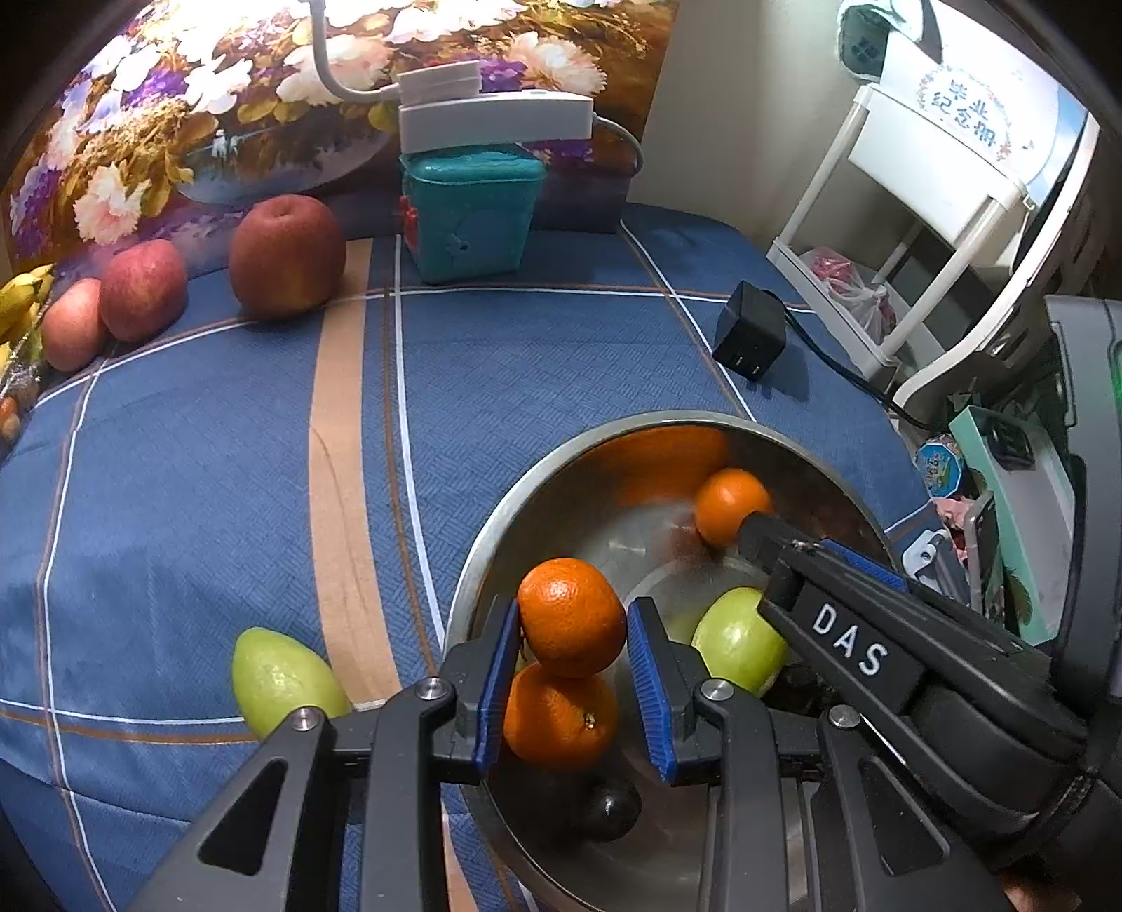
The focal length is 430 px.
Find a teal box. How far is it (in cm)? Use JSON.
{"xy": [469, 200], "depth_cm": 19.8}
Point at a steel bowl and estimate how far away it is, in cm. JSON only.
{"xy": [609, 498], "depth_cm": 18.6}
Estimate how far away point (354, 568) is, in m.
0.153
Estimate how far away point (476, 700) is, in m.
0.074
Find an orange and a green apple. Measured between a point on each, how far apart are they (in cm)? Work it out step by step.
Orange: pixel (574, 621), depth ≈ 11.0 cm
Green apple: pixel (738, 644), depth ≈ 14.2 cm
Gap in the image plane ≈ 6.4 cm
Depth gap = 14.2 - 11.0 = 3.2 cm
Total distance = √(gap in the image plane² + depth gap²) = √(6.4² + 3.2²) = 7.2 cm
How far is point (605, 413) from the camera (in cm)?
21.9
